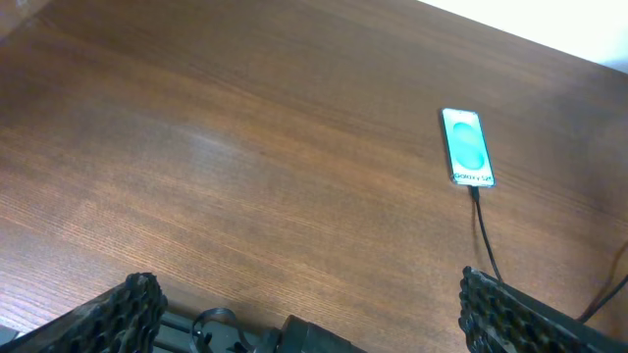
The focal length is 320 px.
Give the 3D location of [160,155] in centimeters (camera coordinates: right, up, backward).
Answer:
(-21.0, 3.0, -43.3)

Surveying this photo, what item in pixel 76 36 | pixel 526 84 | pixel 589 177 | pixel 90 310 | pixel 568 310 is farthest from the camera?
pixel 526 84

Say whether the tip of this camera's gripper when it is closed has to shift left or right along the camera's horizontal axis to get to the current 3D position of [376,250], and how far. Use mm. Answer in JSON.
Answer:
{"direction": "right", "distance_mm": 83}

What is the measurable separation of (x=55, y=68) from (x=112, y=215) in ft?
0.856

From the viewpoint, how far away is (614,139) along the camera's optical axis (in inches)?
24.06

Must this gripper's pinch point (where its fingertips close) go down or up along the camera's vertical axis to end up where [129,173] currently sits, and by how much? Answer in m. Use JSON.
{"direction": "up", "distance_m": 0.039}

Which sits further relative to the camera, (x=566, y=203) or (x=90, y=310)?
(x=566, y=203)

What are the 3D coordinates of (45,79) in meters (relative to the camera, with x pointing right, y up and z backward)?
(-0.387, 0.140, -0.454)

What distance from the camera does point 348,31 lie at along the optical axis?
24.37 inches

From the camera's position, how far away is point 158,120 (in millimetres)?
457

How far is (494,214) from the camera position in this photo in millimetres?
484

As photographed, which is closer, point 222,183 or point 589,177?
point 222,183

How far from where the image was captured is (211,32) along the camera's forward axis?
21.78 inches

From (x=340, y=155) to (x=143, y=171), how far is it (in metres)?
0.273

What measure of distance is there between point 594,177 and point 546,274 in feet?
0.772

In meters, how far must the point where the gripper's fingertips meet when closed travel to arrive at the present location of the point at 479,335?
0.049

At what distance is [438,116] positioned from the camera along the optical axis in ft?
1.826

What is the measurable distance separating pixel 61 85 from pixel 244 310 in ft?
1.354

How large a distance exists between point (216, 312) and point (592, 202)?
0.610 m

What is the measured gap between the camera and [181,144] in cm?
44.5

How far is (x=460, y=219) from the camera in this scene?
46.9 centimetres

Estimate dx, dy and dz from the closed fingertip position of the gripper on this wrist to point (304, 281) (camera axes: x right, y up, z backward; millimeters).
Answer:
(-11, -95, -296)

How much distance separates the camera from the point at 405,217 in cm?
45.5

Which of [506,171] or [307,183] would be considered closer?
[307,183]

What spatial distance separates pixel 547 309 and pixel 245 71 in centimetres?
52.9

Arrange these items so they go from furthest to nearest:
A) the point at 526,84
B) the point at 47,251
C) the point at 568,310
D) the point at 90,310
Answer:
the point at 526,84 → the point at 568,310 → the point at 47,251 → the point at 90,310

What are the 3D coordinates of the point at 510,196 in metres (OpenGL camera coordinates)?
(0.312, -0.031, -0.504)
